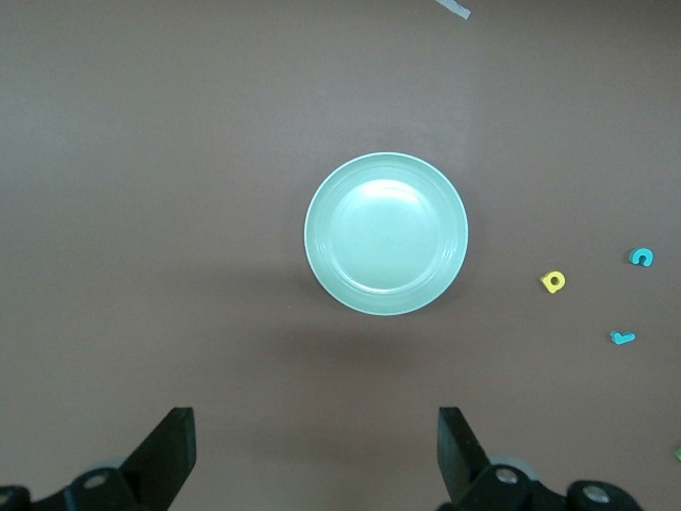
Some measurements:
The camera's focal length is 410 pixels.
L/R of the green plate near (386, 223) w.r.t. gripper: right
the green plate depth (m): 0.514
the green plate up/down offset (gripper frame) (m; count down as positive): -0.077
